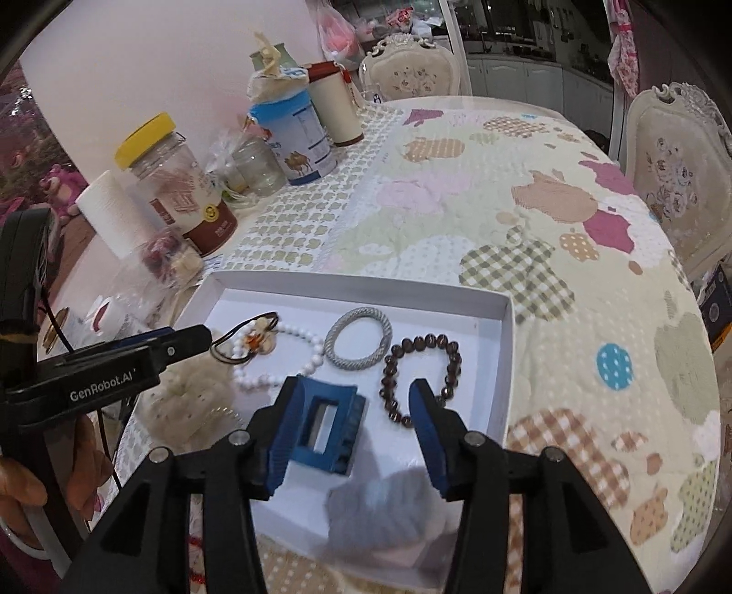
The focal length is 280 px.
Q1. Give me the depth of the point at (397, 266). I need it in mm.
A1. 277

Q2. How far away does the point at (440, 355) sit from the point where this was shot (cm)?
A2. 20.8

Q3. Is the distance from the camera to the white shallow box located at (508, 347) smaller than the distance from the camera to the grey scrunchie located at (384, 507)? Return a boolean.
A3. false

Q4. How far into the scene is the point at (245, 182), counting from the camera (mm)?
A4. 489

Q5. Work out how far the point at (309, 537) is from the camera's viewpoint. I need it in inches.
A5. 6.0

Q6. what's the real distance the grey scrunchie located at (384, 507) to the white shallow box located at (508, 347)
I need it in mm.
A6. 132

